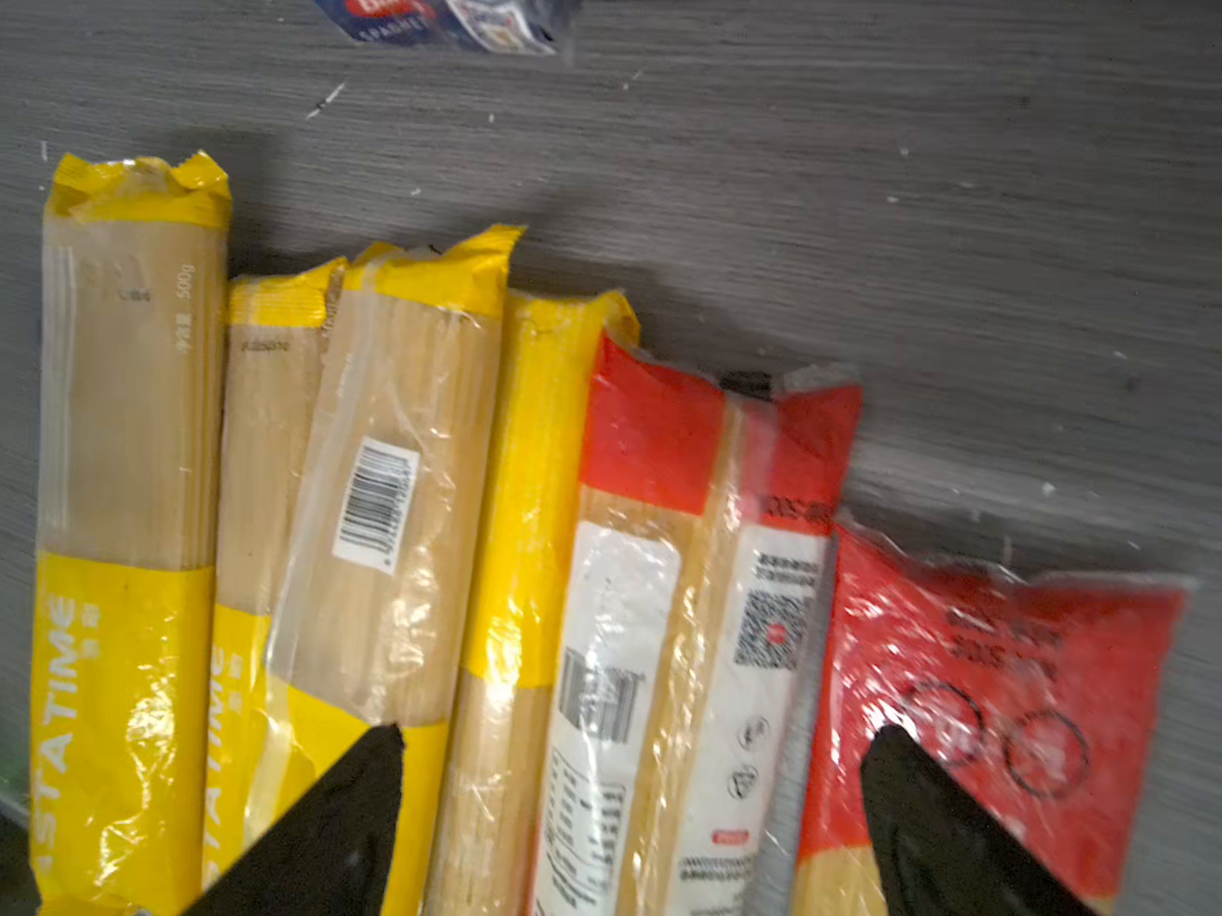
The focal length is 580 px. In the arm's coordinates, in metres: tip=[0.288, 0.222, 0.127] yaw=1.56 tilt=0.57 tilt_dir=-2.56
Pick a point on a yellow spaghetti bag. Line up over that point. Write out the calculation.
Yellow spaghetti bag: at (137, 216)
Going straight down, the gripper lands at: (728, 599)
Offset right in the picture ~ -0.228 m
Offset up in the picture ~ 0.129 m
Picture right, in the arm's axes = (cos(yaw), sin(yaw)) = (cos(1.56), sin(1.56)) = (0.011, 1.000)
Picture up, in the arm's axes = (-sin(yaw), cos(yaw)) = (-1.000, 0.011)
Move = offset right * picture right + offset up * picture up = -0.228 * (0.011, 1.000) + 0.129 * (-1.000, 0.011) = (-0.132, -0.227) m
Goal = tip + move = (0.288, 0.222) + (-0.132, -0.227) = (0.156, -0.005) m
Length of the move = sqrt((-0.132)**2 + (-0.227)**2) = 0.263 m
Lined up before moving (within 0.02 m)? 0.263 >= 0.02, so no
